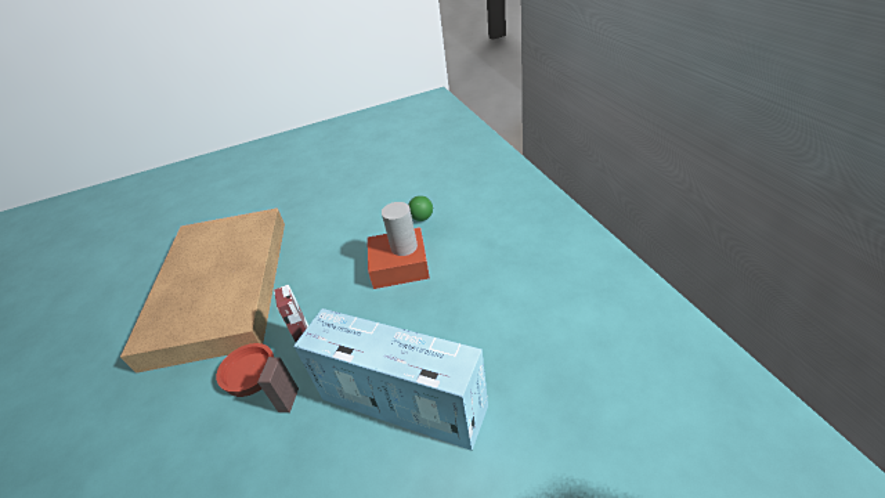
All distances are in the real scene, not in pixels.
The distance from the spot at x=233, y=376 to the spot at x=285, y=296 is 127 mm.
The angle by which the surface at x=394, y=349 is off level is 0 degrees.
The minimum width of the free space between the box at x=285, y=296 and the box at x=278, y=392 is 41 mm.
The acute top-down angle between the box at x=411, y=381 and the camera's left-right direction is 22 degrees.
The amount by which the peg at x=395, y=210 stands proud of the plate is 63 mm.
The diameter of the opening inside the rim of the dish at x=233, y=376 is 56 mm.
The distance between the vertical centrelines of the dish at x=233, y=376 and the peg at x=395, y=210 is 244 mm.
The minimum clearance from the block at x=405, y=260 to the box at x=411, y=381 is 119 mm.
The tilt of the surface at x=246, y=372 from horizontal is 0 degrees.
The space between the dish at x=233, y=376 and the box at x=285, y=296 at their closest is 30 mm.
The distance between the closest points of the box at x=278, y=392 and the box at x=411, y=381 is 32 mm.
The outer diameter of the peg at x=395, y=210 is 37 mm.
